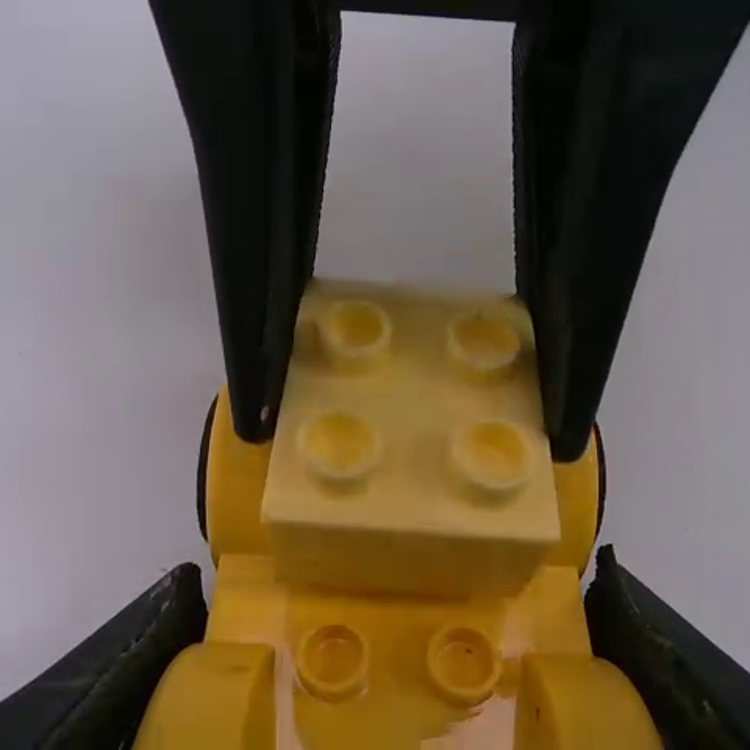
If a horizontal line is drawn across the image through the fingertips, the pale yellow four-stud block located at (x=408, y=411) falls above it.
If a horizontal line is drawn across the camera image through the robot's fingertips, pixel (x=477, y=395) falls above it.
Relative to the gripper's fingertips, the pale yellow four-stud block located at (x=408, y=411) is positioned 0.1 in to the right, 1.4 in up and 0.1 in back.
